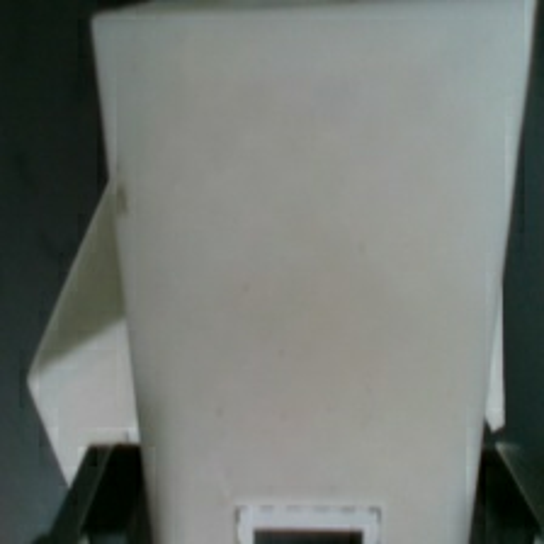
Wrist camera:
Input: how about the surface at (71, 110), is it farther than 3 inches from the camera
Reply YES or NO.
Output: YES
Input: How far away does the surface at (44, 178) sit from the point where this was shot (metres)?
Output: In this image, the depth of the surface at (44, 178) is roughly 0.204 metres.
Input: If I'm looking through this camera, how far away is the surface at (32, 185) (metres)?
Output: Looking through the camera, the surface at (32, 185) is about 0.204 metres away.
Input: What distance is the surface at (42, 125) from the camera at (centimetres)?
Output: The surface at (42, 125) lies at roughly 19.8 centimetres from the camera.
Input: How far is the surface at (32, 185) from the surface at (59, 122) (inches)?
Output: The real-world distance between the surface at (32, 185) and the surface at (59, 122) is approximately 1.0 inches.
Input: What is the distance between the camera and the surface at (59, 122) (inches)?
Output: The surface at (59, 122) sits 7.8 inches from the camera.
